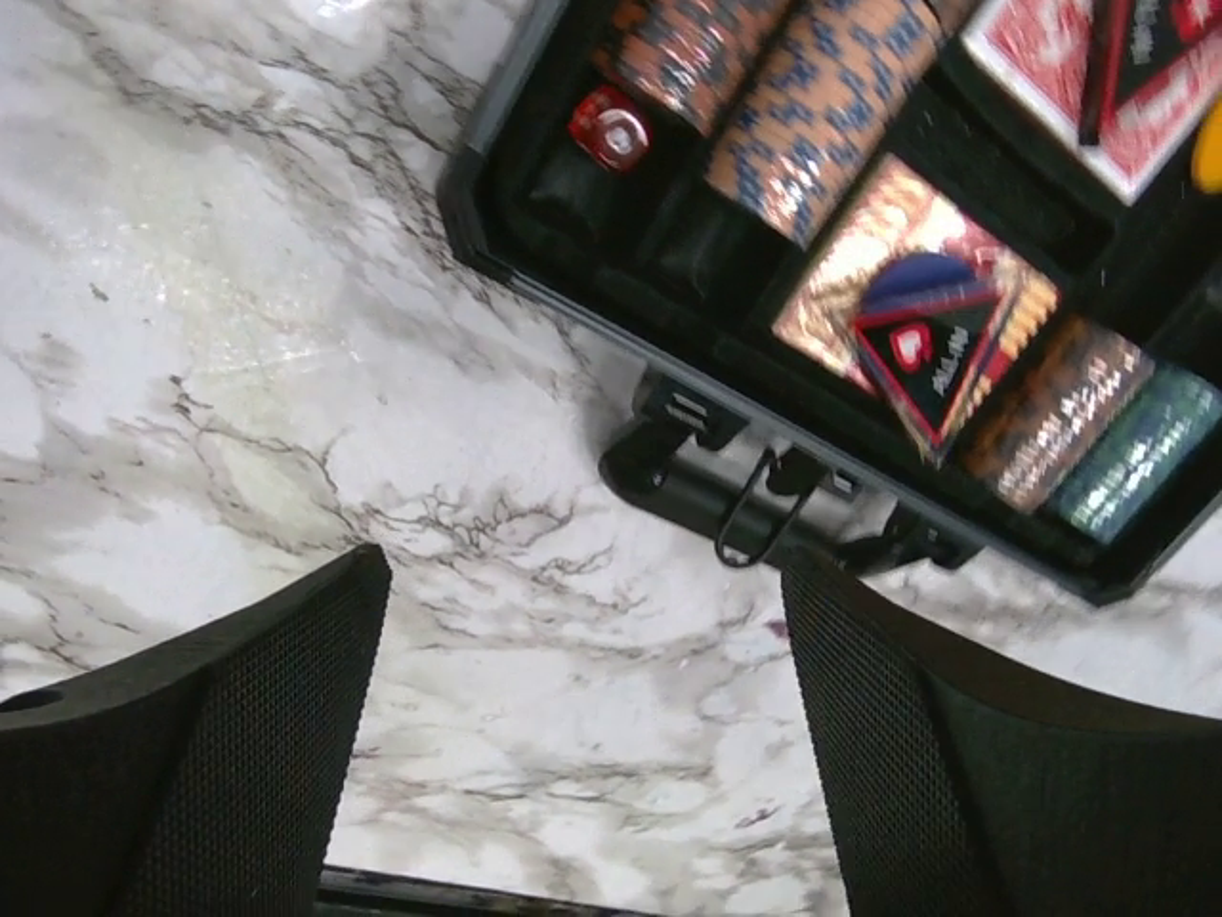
the red die breadth (inches): 0.9
lens-to-red die distance (inches): 8.4
